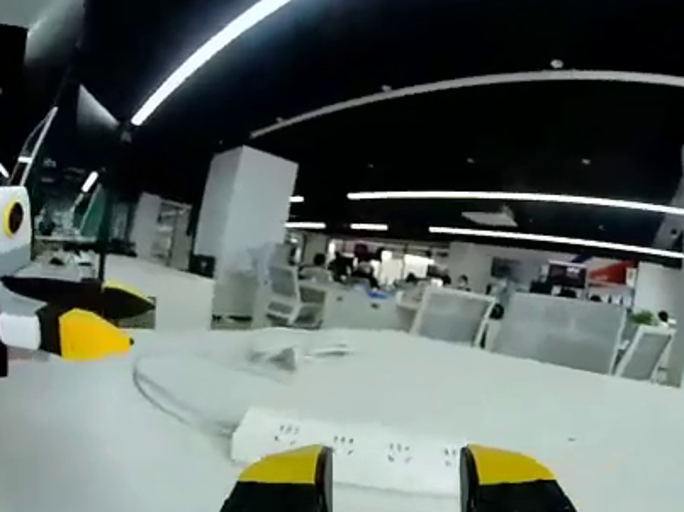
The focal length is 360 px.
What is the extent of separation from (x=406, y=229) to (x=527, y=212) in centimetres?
155.4

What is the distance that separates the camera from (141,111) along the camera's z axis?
12.514ft

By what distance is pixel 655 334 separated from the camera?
112.0 centimetres

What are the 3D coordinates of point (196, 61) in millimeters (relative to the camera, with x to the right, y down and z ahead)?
(-1374, -1767, 2728)

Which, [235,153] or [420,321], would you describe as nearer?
[420,321]

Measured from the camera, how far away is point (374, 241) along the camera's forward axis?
4685 mm

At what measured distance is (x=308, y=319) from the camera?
3.460m

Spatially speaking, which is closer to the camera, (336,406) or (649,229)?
(336,406)

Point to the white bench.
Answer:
[63,484]

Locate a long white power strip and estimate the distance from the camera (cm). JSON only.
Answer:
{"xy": [350, 453], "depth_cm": 24.7}

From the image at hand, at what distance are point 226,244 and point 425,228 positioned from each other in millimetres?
2585

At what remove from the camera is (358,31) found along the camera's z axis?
2473mm

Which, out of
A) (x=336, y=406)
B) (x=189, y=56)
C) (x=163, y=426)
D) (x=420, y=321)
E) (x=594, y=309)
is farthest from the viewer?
(x=189, y=56)

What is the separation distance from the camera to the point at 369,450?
25.0 centimetres

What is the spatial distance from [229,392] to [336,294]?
2.872m

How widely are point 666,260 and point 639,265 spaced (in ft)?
1.283

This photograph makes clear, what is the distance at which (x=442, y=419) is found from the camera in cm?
39.4

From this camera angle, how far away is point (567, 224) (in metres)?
3.776

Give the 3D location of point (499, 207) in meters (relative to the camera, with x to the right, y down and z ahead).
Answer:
(1.923, -0.635, 4.115)
